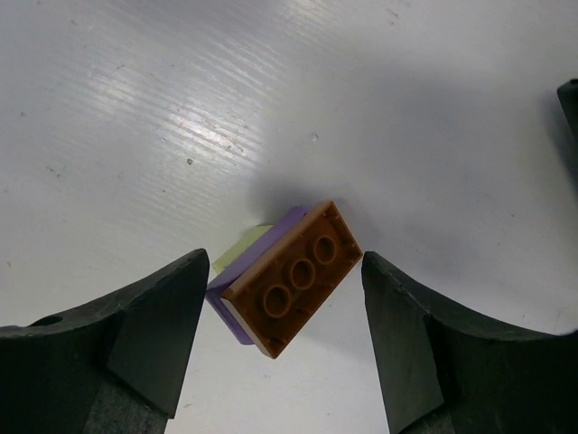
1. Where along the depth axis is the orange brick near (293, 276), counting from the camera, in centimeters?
13.2 cm
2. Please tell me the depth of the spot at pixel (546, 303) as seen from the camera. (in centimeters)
18.0 cm
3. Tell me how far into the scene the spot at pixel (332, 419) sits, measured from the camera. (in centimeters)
23.1 cm
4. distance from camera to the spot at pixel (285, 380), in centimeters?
22.2 cm
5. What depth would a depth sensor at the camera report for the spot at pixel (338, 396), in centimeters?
22.2 cm
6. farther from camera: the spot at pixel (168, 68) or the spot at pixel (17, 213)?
The spot at pixel (17, 213)
